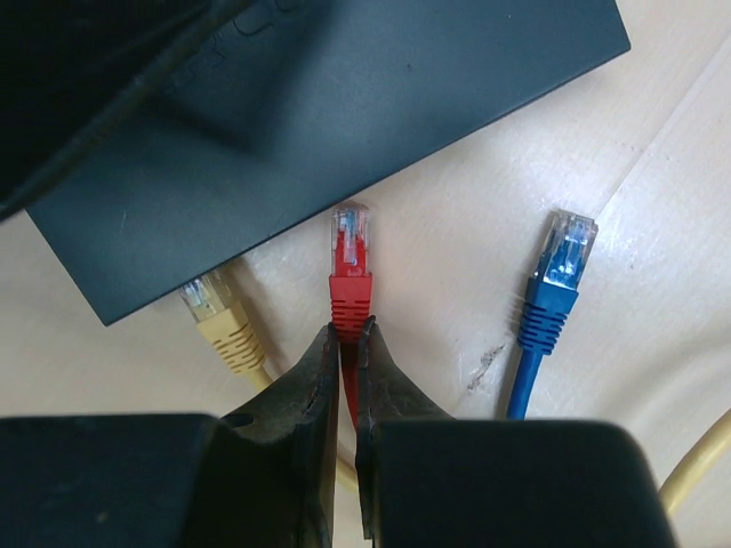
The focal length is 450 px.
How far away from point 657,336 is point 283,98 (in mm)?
139

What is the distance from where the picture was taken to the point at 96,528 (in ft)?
0.096

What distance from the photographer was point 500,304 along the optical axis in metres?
0.149

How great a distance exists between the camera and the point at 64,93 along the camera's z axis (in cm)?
6.4

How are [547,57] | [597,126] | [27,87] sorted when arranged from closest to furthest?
[27,87] → [547,57] → [597,126]

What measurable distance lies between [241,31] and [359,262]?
0.225 ft

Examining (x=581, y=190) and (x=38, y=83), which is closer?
(x=38, y=83)

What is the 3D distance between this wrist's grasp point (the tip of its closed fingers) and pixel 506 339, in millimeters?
52

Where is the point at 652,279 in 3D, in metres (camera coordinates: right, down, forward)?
(0.092, 0.001, 0.144)

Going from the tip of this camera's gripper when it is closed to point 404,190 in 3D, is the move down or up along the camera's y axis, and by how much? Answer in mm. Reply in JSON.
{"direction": "up", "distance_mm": 46}

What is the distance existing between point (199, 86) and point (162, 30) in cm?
4.4

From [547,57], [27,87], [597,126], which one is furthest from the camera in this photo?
[597,126]

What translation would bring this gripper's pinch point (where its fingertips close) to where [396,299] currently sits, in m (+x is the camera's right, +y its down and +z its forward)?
(0.015, -0.012, 0.001)

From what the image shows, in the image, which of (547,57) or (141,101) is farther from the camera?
(547,57)

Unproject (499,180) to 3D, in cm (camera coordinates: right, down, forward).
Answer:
(4.1, -3.0, 13.8)

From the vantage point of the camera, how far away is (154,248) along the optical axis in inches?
4.89

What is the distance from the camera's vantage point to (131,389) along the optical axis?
0.163 m

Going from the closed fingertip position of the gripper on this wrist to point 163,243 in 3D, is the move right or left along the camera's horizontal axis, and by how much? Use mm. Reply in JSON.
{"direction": "left", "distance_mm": 51}

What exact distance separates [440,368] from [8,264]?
0.152m

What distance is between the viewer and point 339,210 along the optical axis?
0.136 m

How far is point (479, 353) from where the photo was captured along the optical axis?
0.503 ft

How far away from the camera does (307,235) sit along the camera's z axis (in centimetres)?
14.6

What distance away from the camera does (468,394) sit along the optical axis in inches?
6.20

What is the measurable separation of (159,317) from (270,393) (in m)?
0.084

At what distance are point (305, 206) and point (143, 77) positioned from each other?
5.6cm

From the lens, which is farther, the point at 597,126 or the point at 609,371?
the point at 609,371

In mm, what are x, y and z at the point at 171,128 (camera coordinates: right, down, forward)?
(-50, -38, 115)
